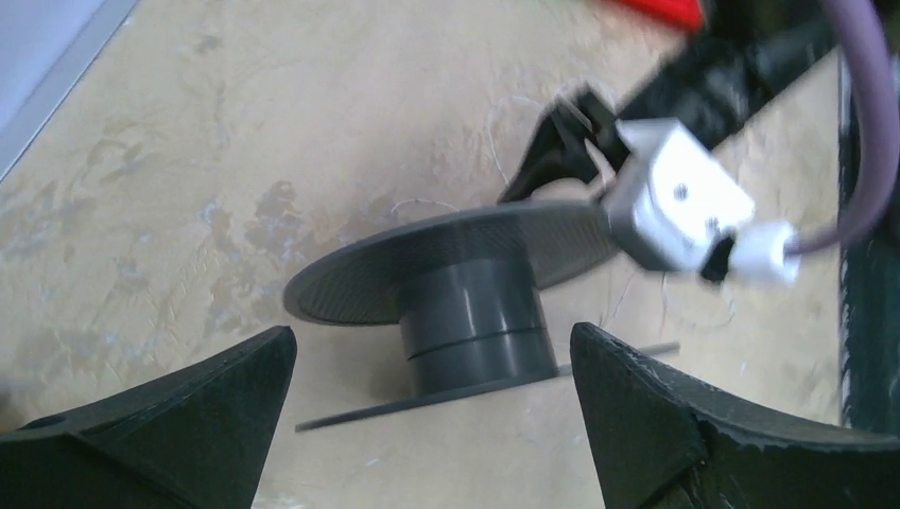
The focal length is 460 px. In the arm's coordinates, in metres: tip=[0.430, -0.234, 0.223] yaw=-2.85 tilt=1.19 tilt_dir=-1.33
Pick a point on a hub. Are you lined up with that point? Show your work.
Hub: at (472, 313)
Spot straight below the gripper: (423, 359)
Error right in the image: about 0.020 m
Error up in the image: about 0.017 m
Image right, in the arm's axes = (cos(yaw), sin(yaw)) = (cos(-2.85), sin(-2.85)) = (-0.958, -0.287)
Image up, in the arm's axes = (-sin(yaw), cos(yaw)) = (0.287, -0.958)
Move = error right * image right + error up * image up = 0.020 * (-0.958, -0.287) + 0.017 * (0.287, -0.958) = (-0.014, -0.022) m
New position = tip + move = (0.430, -0.234) + (-0.014, -0.022) = (0.416, -0.256) m
Length of the move = sqrt((-0.014)^2 + (-0.022)^2) = 0.026 m
Lined up (within 0.02 m)? 0.026 >= 0.02, so no
